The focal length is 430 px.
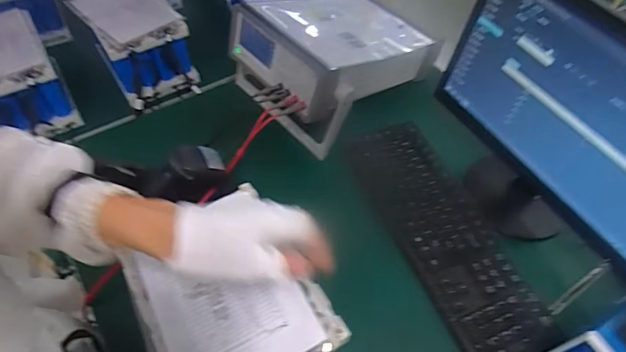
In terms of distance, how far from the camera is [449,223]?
27.60 inches

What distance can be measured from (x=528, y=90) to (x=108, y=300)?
0.683 m

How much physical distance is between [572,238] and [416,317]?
0.293 m

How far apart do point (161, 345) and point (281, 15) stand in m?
0.546

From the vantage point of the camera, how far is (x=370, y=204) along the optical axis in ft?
2.394

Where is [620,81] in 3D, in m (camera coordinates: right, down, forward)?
(0.376, -0.115, 0.517)

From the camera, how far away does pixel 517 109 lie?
25.87 inches

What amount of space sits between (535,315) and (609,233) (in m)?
0.152

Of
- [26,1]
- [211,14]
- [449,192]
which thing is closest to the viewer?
[449,192]

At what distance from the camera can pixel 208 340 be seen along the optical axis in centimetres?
45.2

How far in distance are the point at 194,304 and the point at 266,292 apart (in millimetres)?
79

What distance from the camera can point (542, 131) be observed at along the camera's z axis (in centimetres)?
63.4

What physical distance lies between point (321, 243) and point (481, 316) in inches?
14.03

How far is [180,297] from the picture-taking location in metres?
0.481

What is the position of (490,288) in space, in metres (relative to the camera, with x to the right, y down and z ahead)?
(0.263, 0.166, 0.637)

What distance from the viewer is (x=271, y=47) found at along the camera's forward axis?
2.432 ft

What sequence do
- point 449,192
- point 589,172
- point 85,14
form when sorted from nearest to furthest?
point 589,172 < point 449,192 < point 85,14

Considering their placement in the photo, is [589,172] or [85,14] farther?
[85,14]

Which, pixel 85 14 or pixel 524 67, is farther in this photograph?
pixel 85 14

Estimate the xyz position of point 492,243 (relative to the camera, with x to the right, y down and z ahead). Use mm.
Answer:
(283, 105, 674)

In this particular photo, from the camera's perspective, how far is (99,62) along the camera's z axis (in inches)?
48.56

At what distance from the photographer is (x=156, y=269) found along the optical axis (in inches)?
19.50

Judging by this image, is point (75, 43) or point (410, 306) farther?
point (75, 43)
